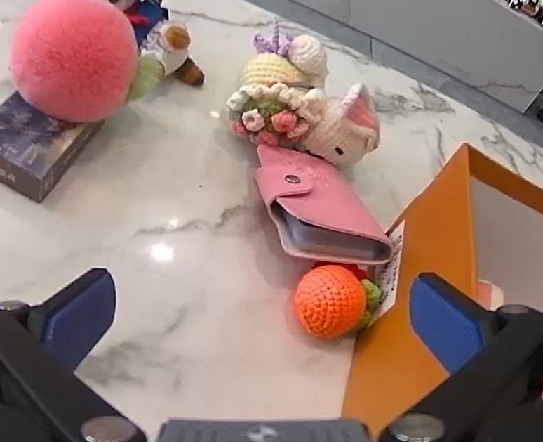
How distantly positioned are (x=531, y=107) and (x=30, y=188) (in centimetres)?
182.4

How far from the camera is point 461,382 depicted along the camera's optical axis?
0.073 meters

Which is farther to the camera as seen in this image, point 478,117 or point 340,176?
point 478,117

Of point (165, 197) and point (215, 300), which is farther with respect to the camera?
point (165, 197)

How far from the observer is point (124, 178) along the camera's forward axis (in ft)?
1.066

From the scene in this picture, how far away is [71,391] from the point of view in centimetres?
6.7

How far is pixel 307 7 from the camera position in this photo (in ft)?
4.868

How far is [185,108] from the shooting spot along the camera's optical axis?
389 millimetres

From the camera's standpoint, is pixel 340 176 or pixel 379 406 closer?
pixel 379 406

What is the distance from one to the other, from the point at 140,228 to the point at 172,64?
0.138 m

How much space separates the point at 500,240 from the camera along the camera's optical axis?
1.060 feet

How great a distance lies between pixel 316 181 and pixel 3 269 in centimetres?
20.2

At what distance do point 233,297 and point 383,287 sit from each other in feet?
0.291

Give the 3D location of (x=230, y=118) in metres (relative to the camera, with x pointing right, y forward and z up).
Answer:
(-0.029, 0.372, 0.073)

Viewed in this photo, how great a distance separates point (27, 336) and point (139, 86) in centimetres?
26.1

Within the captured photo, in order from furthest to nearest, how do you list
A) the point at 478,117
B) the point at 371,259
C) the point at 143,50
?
1. the point at 478,117
2. the point at 143,50
3. the point at 371,259

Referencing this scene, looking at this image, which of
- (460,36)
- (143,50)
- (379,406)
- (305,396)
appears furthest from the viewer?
(460,36)

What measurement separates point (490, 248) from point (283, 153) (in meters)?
0.157

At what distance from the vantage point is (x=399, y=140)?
1.555 ft

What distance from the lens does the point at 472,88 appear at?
159.5 centimetres

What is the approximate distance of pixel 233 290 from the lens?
307mm

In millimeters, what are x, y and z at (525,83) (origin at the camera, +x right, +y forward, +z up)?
(840, 1551, 431)

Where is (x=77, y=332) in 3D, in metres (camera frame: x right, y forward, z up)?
(-0.041, 0.105, -0.024)
